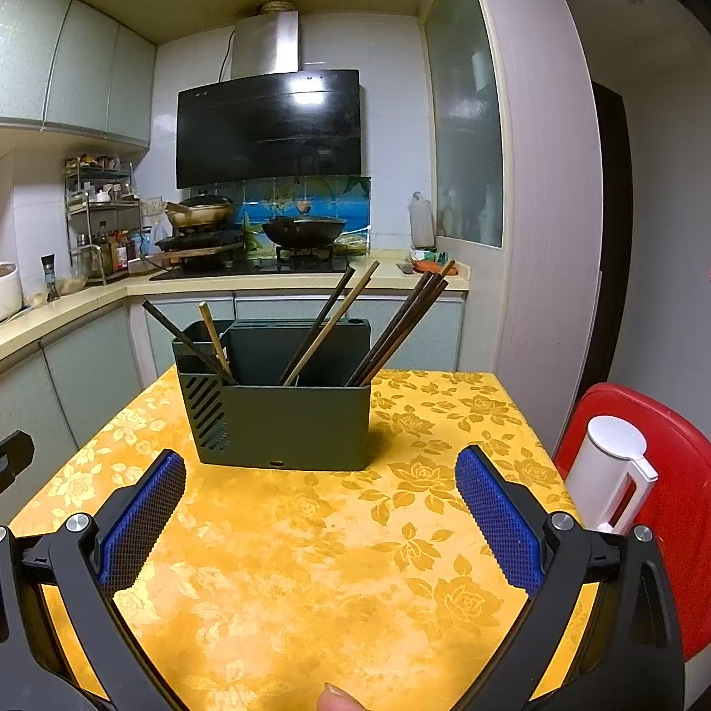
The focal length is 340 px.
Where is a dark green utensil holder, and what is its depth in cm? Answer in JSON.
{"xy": [312, 425], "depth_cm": 35.5}
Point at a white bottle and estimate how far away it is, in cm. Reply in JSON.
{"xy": [421, 208], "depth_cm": 129.3}
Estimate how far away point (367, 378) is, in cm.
34.0
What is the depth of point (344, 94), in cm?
110.1
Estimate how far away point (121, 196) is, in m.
1.264
